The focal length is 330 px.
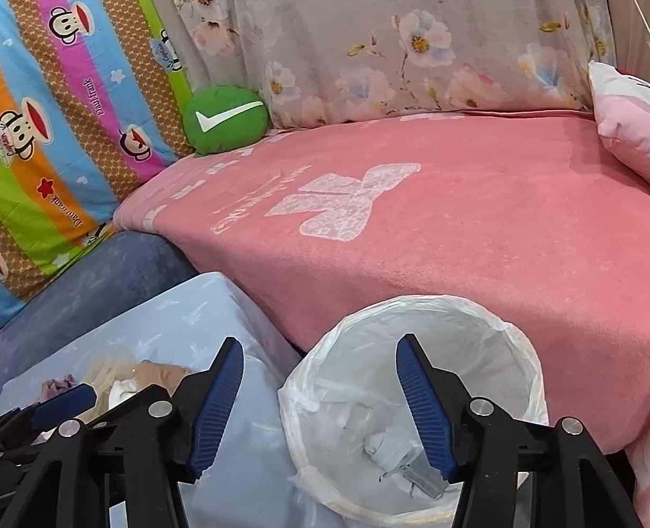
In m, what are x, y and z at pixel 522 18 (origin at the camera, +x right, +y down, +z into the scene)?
(0.486, -0.601, 0.523)

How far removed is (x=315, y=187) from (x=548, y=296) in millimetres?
479

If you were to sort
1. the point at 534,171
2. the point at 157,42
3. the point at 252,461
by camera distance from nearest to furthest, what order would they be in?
1. the point at 252,461
2. the point at 534,171
3. the point at 157,42

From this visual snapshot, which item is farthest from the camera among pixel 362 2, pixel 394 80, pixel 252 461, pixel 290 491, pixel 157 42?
pixel 157 42

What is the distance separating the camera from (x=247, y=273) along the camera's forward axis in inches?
23.17

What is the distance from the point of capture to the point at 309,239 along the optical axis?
19.14 inches

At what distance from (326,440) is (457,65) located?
0.904 metres

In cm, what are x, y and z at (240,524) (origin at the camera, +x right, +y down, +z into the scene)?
(-7.2, 22.6, 21.1)

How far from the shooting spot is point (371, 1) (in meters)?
0.698

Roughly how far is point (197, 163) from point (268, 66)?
1.499 ft

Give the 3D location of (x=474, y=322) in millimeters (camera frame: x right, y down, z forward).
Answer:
(163, 64, 327)

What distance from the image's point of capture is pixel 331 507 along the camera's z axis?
200 millimetres

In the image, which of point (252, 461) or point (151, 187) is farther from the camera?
point (151, 187)

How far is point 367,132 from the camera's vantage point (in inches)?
34.35

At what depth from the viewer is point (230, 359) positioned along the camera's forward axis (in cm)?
10.9

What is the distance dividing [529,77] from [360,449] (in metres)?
0.906

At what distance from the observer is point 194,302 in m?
0.517

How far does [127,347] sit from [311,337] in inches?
12.46

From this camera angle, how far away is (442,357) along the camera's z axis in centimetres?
38.6

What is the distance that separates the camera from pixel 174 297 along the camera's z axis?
1.792ft

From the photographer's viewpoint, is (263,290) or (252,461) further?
(263,290)

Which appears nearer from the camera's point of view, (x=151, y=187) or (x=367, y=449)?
(x=367, y=449)

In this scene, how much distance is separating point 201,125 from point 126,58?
1.427 ft
